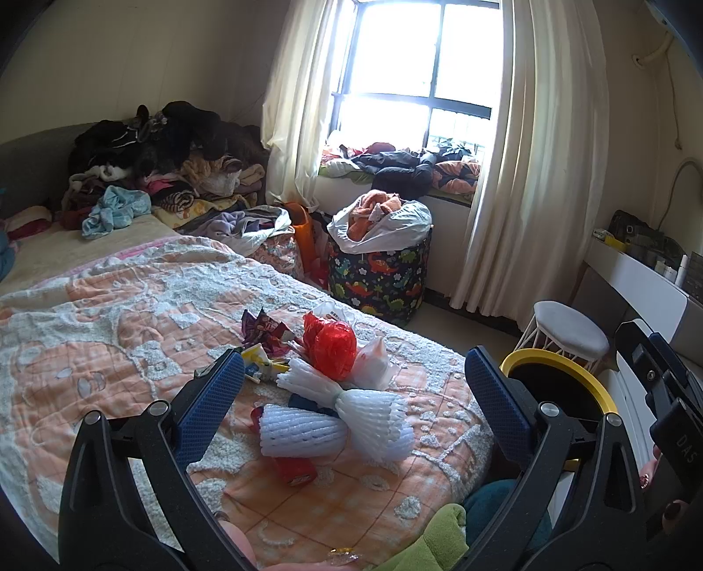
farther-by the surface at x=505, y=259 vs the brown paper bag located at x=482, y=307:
brown paper bag not visible
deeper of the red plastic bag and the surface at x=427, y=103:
the surface at x=427, y=103
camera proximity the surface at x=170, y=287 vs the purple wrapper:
the purple wrapper
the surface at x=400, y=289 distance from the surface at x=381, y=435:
111 cm
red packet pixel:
x=294, y=470
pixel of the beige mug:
beige mug not found
